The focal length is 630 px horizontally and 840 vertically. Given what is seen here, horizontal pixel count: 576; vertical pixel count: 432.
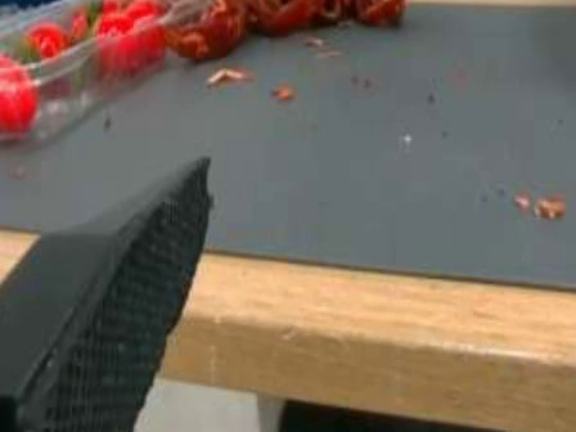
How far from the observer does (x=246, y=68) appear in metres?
0.43

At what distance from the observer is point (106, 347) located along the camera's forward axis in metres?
0.09

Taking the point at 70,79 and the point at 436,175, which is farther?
the point at 70,79

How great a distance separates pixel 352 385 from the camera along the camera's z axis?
0.20 m

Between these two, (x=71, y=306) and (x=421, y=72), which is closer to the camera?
(x=71, y=306)

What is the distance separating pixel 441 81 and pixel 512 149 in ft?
0.33

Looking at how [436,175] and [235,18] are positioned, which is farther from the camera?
[235,18]

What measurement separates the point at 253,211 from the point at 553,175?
0.427 feet

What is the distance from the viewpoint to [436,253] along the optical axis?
224mm

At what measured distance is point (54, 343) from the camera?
0.08m

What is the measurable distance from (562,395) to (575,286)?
3.5 centimetres

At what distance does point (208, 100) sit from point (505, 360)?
25.3cm

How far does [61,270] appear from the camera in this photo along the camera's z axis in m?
0.09

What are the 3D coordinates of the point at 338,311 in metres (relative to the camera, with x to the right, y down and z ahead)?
(0.017, 0.024, 0.208)

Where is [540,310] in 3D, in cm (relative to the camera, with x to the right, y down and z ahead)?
(8.0, 2.3, 19.1)

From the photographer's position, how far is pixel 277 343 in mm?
209

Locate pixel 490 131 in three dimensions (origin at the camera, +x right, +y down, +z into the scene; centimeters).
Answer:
(10.4, -3.2, 30.8)

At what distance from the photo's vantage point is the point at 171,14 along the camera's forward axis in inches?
17.42

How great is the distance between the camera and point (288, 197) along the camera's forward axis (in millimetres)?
275

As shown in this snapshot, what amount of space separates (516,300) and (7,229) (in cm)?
20.7

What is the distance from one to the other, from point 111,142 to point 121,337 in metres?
0.27

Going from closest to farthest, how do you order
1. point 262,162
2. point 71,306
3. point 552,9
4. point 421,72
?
point 71,306
point 262,162
point 421,72
point 552,9

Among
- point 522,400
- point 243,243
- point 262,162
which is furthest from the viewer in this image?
point 262,162
